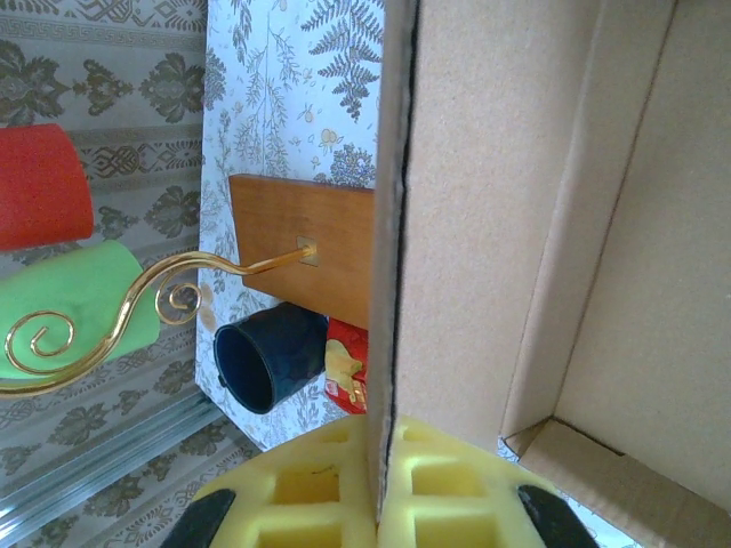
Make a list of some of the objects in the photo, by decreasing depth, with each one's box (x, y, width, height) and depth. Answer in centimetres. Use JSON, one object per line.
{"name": "wooden stand with gold hook", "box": [230, 175, 145, 154], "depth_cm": 42.0}
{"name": "red snack packet", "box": [326, 319, 42, 95], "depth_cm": 39.5}
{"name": "dark blue mug", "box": [214, 303, 114, 111], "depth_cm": 37.8}
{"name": "red cup", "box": [0, 124, 94, 127], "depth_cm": 28.6}
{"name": "green cup", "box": [0, 241, 160, 138], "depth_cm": 28.3}

